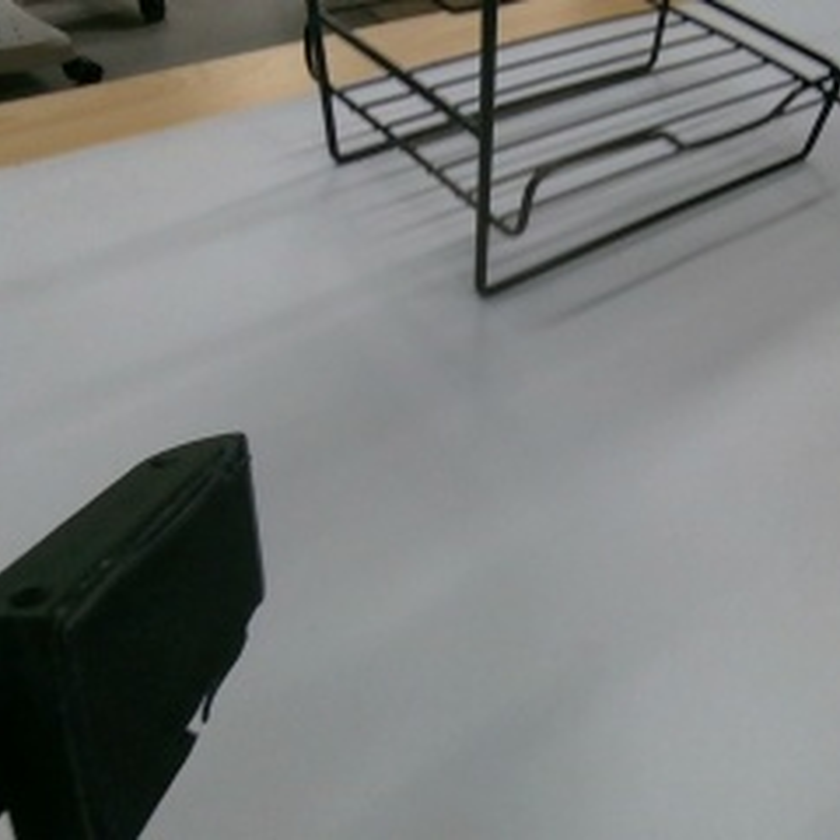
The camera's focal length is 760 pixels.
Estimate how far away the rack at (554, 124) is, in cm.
36.9
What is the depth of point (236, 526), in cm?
8.3
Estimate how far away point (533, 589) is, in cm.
20.2
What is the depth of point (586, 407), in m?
0.25
